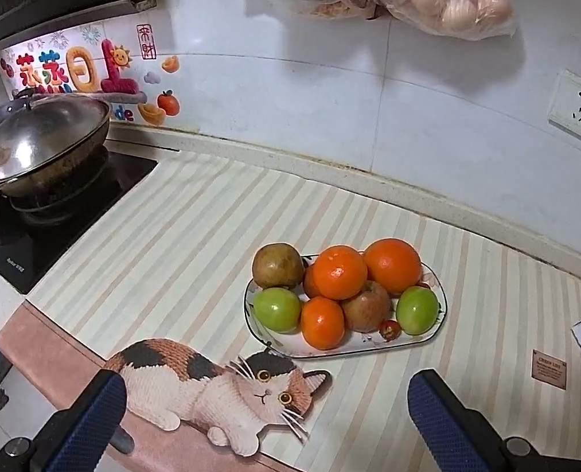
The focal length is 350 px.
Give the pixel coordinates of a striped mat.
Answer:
(171, 254)

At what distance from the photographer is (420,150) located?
55.6 cm

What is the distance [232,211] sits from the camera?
615mm

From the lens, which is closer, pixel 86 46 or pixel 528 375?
pixel 528 375

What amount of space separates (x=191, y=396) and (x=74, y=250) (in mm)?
359

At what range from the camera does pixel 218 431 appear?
349 mm

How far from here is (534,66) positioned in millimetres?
369

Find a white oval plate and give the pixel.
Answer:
(427, 340)

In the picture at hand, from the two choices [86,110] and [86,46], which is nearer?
[86,110]

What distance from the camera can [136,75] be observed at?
67.4 centimetres

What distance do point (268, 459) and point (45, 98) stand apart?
0.761m

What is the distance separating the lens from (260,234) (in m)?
0.574

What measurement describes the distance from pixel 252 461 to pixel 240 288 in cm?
24.4

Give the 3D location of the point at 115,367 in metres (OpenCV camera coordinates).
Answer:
(-0.229, 0.170, 0.397)

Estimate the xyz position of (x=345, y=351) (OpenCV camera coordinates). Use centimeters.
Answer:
(6.7, 13.6, 39.7)

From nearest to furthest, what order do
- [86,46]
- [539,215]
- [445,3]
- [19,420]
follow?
[445,3], [539,215], [86,46], [19,420]

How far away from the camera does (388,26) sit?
1.429 feet

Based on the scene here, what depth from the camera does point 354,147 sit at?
1.999 ft

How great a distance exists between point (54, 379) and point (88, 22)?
2.051 feet
